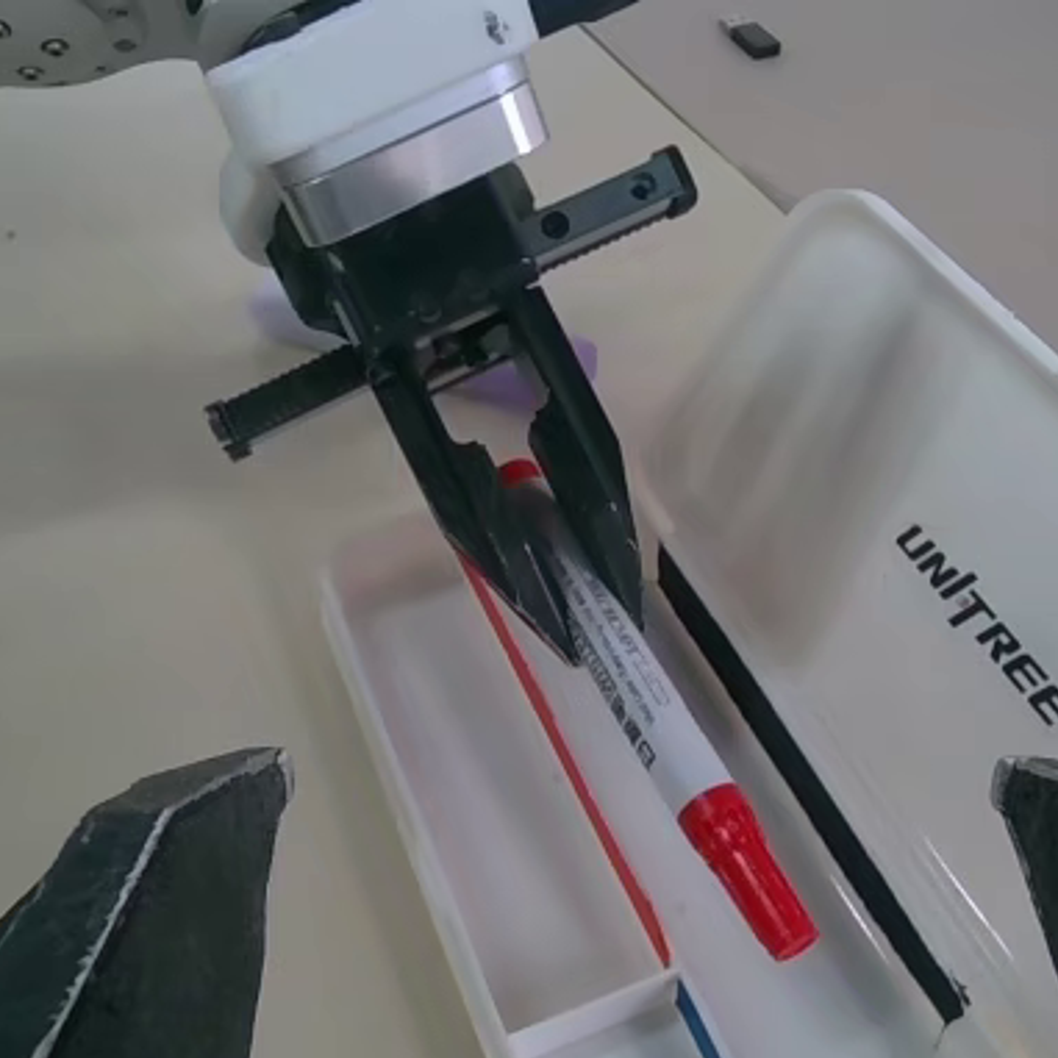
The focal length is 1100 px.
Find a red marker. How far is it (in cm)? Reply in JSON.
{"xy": [695, 784], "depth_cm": 20.6}
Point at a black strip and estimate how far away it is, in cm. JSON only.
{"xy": [781, 748], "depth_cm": 24.6}
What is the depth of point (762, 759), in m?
0.247
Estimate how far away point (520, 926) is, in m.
0.225
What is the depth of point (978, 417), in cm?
22.1
